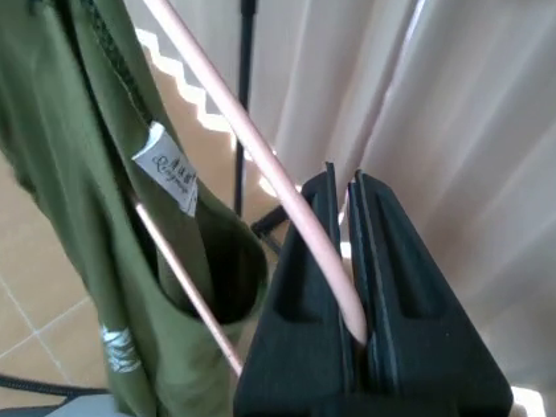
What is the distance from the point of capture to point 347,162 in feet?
2.947

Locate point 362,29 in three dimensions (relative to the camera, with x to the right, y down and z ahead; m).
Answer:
(0.133, -0.280, 0.664)

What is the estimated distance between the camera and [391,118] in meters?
0.733

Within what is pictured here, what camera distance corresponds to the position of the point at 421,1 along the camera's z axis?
22.23 inches

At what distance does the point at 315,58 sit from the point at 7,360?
952 mm

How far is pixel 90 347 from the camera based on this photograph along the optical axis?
1035mm

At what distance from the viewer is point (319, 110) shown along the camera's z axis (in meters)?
0.853

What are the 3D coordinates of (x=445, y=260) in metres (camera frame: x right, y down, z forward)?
(0.352, 0.109, 0.878)

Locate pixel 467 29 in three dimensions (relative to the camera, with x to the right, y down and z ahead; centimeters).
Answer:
(25.2, -23.7, 54.7)

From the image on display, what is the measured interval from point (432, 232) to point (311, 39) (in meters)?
0.442

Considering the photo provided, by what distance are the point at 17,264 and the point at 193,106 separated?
0.636 metres

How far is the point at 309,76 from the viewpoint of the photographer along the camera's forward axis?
80.0cm

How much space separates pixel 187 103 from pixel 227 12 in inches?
19.37

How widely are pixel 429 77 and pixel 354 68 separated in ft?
0.460

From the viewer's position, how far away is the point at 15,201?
1.210m

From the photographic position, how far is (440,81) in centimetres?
62.5

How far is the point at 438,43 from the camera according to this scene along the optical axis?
1.925ft

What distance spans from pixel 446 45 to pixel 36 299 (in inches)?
41.60
